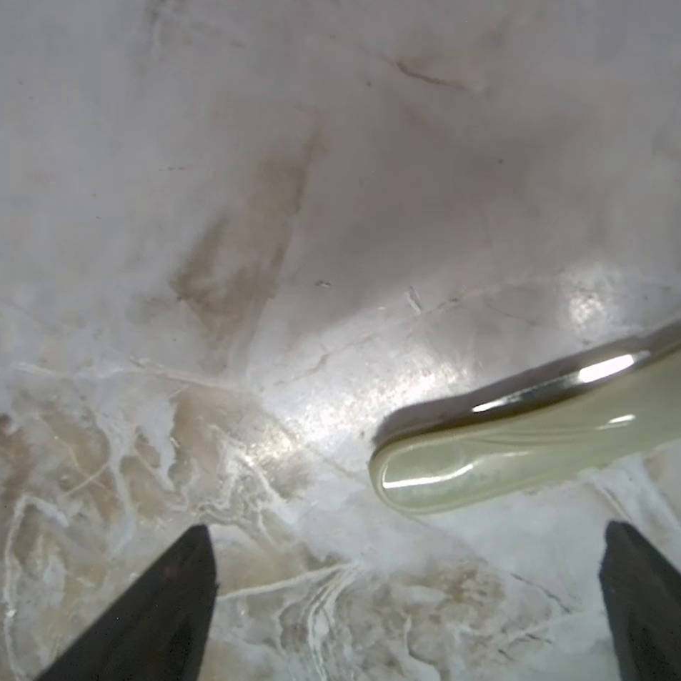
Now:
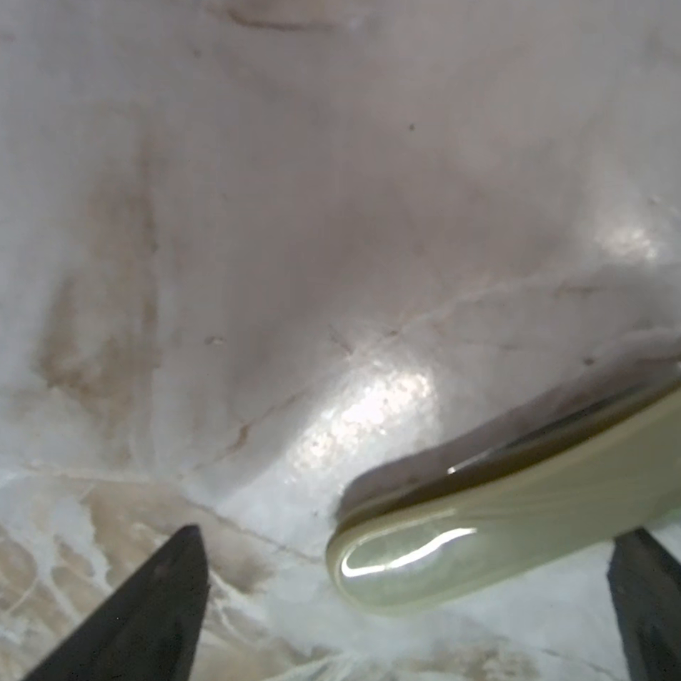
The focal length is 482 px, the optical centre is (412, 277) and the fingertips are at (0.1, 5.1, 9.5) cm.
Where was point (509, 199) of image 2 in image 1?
[553, 220]
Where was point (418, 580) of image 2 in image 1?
[440, 487]
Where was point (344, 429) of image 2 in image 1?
[401, 367]
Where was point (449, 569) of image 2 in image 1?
[465, 480]
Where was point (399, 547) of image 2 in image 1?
[430, 460]
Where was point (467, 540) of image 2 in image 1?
[482, 460]
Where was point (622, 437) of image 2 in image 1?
[605, 395]
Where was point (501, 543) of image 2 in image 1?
[507, 464]
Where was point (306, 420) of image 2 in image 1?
[374, 356]
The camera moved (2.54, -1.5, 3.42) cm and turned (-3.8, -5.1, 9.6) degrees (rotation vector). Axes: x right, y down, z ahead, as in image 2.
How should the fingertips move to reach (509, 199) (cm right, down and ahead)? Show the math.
In image 1: (553, 220)
Lens distortion: small
Without the rotation = (553, 220) rotated by (3.8, 5.1, -9.6) degrees = (588, 158)
Disparity in x = 588 − 509 = 79 px
Pixels from centre = 588 − 412 = 176 px
Depth = (focal length × move right − pixels from centre × move ahead) / disparity = (482 × 2.54 − 176 × 3.42) / 79 = (1224.28 − 601.92) / 79 = 622.36 / 79 = 7.9 cm
Right of the camera = (x − centre x) × depth / focal length = (509 − 412) × 7.9 / 482 = 1.6 cm
Down from the camera = (y − centre y) × depth / focal length = (199 − 277) × 7.9 / 482 = -1.3 cm
Offset = (right, down, depth) − fingertips = (1.6, -1.3, 7.9) − (0.1, 5.1, 9.5) = (1.5, -6.4, -1.6) cm
Between the fingers? no
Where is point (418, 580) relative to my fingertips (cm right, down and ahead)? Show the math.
In image 1: (440, 487)
Lens distortion: small
Without the rotation = (440, 487) rotated by (3.8, 5.1, -9.6) degrees = (514, 441)
Disparity in y = 441 − 580 = -139 px
Pixels from centre = 441 − 277 = 164 px
Depth = (focal length × move down − pixels from centre × move ahead) / disparity = (482 × (-1.5) − 164 × 3.42) / (-139) = (-723 − 560.88) / (-139) = -1283.88 / (-139) = 9.2 cm
Right of the camera ≈ 0.1 cm
Down from the camera ≈ 5.4 cm
Offset = (right, down, depth) − fingertips = (0.1, 5.4, 9.2) − (0.1, 5.1, 9.5) = (0.0, 0.3, -0.3) cm
Between the fingers? yes
